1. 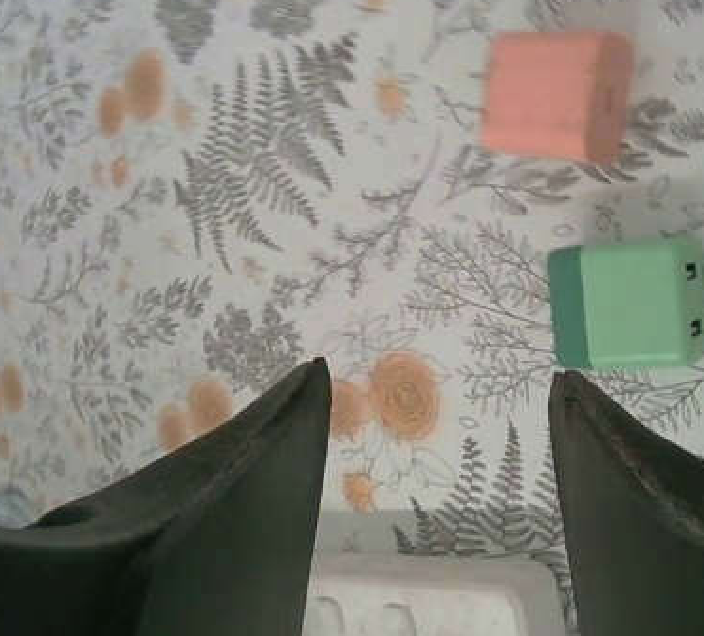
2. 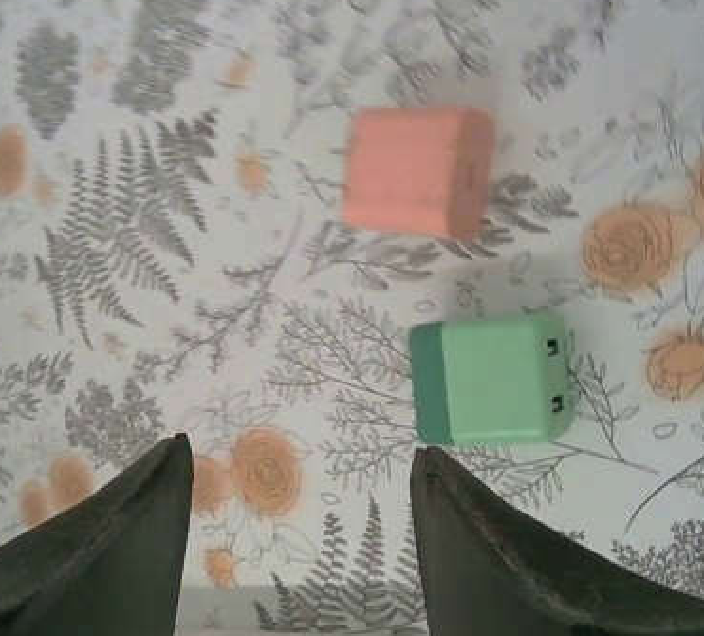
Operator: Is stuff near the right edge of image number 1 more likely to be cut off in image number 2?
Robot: no
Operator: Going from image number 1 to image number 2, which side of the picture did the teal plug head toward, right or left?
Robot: left
